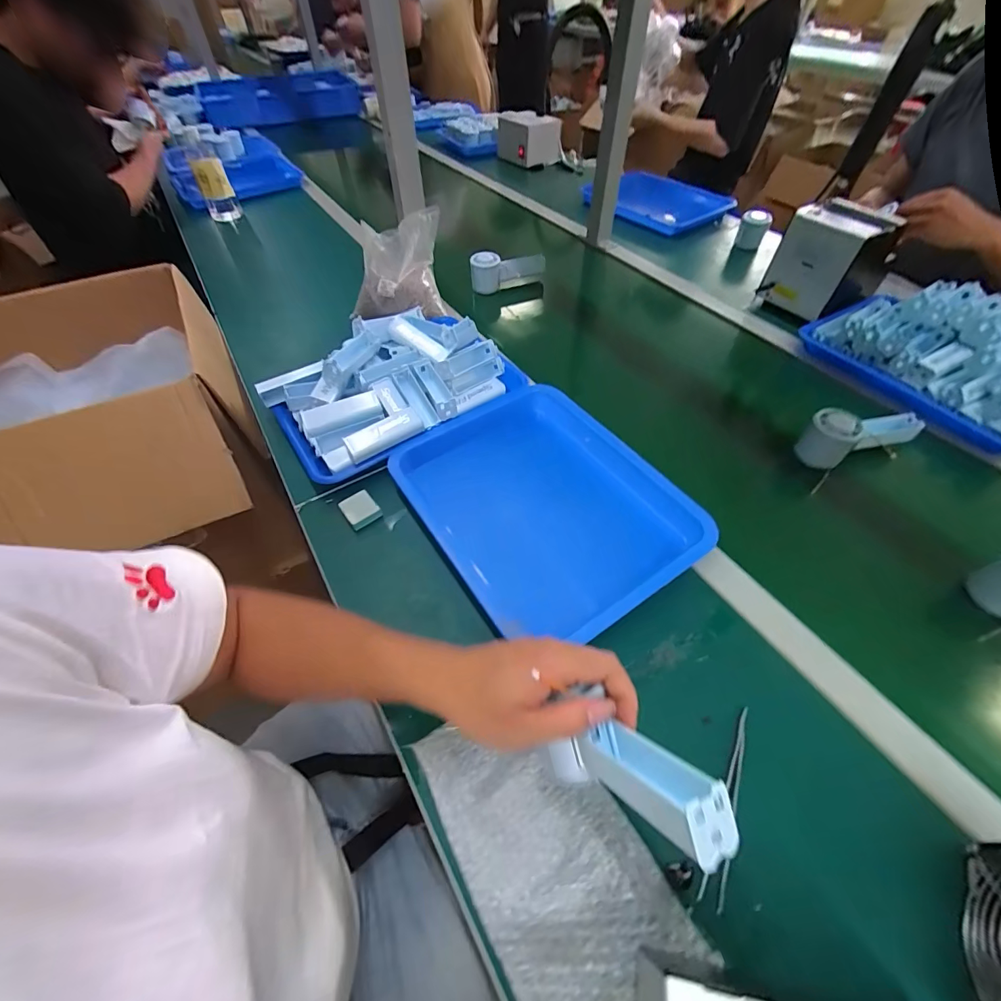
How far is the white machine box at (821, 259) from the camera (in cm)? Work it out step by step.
Endpoints: (858, 204), (802, 320)
Physical size ≈ 22.3 cm
Apparent size = √((858 − 802)² + (320 − 204)²) = 129 px
Focal length ≈ 430 px
Depth = focal length × physical size ÷ apparent size = 430 × 22.3 ÷ 129 = 74.3 cm
